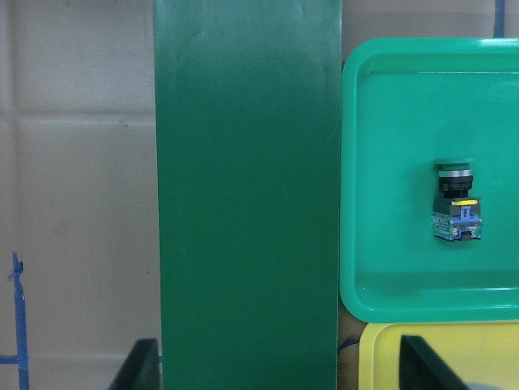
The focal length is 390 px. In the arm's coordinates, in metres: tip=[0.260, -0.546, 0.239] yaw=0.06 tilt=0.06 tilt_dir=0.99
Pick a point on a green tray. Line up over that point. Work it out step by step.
Green tray: at (427, 100)
Spot straight below the gripper: (256, 264)
Gap right in the picture ~ 0.174 m
Gap up in the picture ~ 0.146 m
Picture right, in the arm's axes = (cos(yaw), sin(yaw)) = (cos(0.06), sin(0.06)) = (0.998, 0.060)
Picture up, in the arm's axes = (-sin(yaw), cos(yaw)) = (-0.060, 0.998)
Move = gap right * picture right + gap up * picture up = 0.174 * (0.998, 0.060) + 0.146 * (-0.060, 0.998) = (0.165, 0.156) m
New position = tip + move = (0.260, -0.546) + (0.165, 0.156) = (0.425, -0.390) m
Distance to move = sqrt(0.165**2 + 0.156**2) = 0.227 m
Lined up to begin with (within 0.02 m)? 0.227 >= 0.02, so no
